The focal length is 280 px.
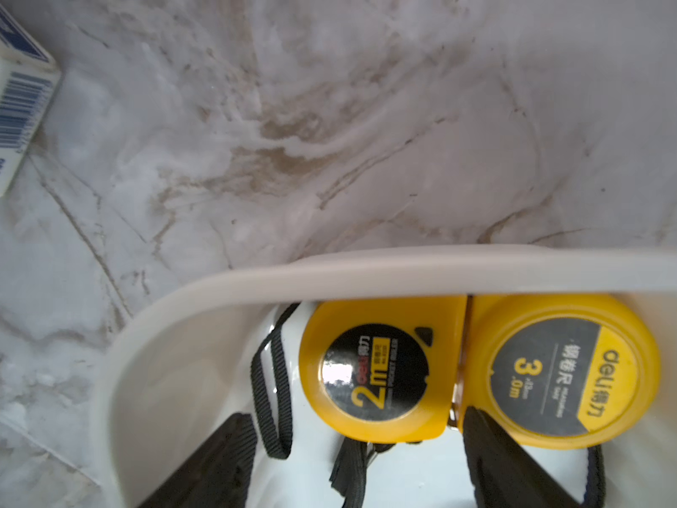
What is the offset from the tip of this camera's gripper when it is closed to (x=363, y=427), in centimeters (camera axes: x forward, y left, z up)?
(0.2, -0.1, -0.2)

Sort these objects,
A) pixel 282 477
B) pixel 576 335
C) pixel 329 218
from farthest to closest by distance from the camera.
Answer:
pixel 282 477 → pixel 329 218 → pixel 576 335

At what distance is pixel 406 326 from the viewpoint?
0.086 metres

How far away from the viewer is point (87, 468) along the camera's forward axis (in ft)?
0.583

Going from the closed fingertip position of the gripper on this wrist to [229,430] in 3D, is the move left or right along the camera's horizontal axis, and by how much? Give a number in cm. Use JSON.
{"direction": "left", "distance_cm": 3.8}

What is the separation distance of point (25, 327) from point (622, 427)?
0.258 m

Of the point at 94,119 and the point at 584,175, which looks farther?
the point at 94,119

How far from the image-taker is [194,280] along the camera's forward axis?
13.1 cm

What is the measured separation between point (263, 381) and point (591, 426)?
0.398ft

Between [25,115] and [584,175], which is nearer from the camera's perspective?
[584,175]

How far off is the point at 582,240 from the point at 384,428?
0.094m

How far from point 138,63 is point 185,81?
0.061 feet

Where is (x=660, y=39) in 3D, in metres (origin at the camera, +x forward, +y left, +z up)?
(0.080, -0.096, 0.060)

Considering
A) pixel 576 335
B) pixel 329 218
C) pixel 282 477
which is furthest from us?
pixel 282 477

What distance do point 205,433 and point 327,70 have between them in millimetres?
126

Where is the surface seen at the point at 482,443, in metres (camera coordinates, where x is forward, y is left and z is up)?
(0.076, -0.041, -0.051)

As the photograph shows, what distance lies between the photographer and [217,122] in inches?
4.44

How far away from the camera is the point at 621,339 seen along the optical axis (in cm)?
7.3

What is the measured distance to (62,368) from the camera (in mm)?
160

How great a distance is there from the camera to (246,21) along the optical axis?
0.336ft

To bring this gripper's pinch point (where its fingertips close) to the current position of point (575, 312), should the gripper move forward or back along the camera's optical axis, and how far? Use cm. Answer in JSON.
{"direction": "back", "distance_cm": 1.9}

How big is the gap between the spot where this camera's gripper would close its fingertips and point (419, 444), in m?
0.048

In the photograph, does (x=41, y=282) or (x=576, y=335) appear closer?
(x=576, y=335)

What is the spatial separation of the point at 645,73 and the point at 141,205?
18.5 cm

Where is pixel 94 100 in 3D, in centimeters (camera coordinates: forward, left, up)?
(12.0, 9.4, 5.5)

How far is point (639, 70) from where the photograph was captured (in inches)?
3.25

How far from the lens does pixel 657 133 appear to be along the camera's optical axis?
0.278 ft
